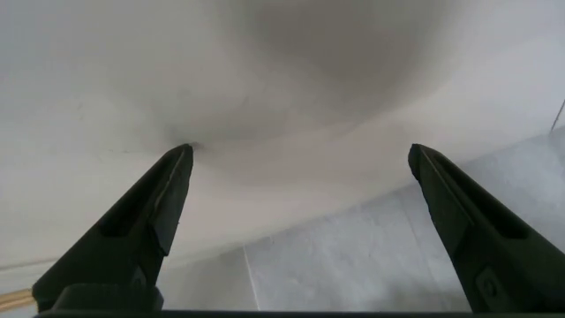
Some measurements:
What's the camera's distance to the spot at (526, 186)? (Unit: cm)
52.7 centimeters
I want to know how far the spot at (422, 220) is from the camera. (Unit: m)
0.641 meters
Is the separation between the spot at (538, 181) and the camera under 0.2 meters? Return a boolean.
False
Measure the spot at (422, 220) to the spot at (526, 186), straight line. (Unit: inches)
7.8 inches
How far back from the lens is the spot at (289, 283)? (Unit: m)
0.881 meters
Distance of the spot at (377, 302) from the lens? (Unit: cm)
70.7 centimeters
